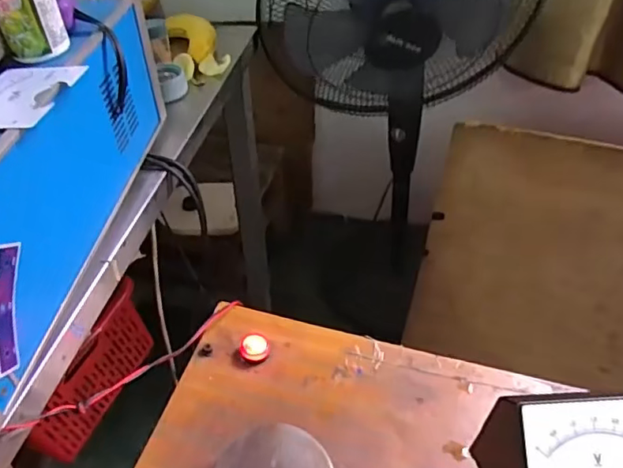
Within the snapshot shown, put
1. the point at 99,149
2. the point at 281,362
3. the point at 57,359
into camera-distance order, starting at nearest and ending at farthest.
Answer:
the point at 57,359
the point at 99,149
the point at 281,362

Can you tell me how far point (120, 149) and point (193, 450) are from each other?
28.9 cm

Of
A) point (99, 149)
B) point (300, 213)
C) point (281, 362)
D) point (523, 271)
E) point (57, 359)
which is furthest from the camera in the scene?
point (300, 213)

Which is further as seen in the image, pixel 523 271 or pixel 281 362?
pixel 523 271

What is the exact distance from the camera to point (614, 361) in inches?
41.35

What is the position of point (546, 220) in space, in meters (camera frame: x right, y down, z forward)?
(0.408, -0.024, 1.037)

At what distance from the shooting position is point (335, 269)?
5.486ft

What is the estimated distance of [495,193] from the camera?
3.478ft

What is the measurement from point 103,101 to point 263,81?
0.938 metres

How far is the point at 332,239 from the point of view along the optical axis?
166.9 cm

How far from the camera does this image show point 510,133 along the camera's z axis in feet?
3.270

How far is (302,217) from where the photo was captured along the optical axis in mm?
1671

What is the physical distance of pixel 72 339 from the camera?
43.6 centimetres

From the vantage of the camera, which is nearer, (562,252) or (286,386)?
(286,386)

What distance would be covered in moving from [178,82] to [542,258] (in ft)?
2.402

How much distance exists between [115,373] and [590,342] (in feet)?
2.845

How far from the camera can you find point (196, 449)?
466mm

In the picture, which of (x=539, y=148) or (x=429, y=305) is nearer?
(x=539, y=148)

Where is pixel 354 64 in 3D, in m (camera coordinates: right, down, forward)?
(0.073, -0.300, 1.000)

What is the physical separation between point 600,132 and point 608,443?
1.120 m

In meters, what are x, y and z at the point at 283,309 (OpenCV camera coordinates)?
(-0.093, 0.237, 1.733)

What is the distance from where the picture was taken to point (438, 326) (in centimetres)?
119.8

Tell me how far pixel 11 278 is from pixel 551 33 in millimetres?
1002
